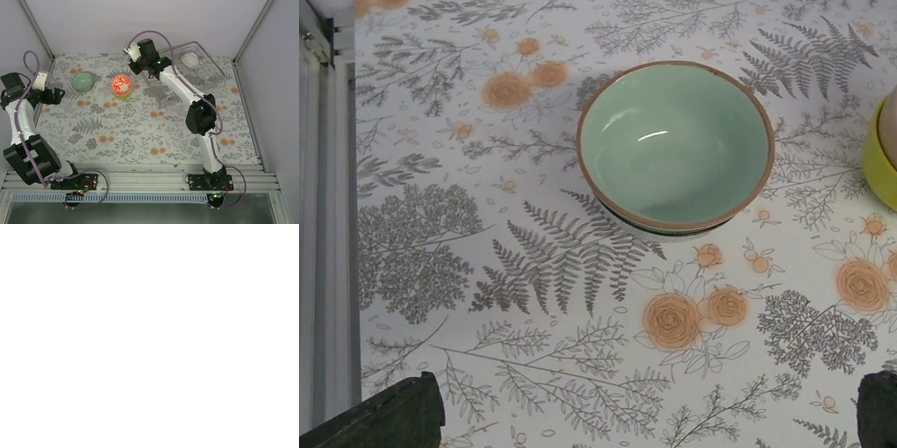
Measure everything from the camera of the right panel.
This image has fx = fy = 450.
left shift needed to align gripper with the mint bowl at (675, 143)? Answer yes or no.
no
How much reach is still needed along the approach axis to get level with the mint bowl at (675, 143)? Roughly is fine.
10 inches
